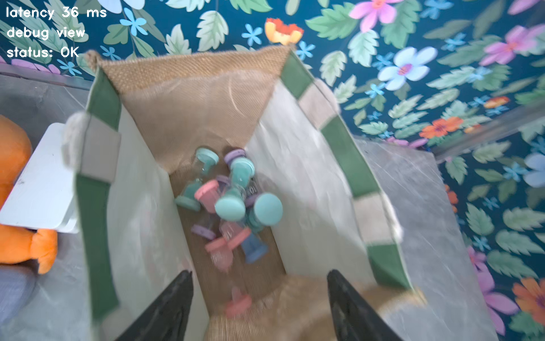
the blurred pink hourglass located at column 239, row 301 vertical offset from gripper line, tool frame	down 210 millimetres
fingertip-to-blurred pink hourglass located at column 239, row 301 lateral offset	left 38 millimetres
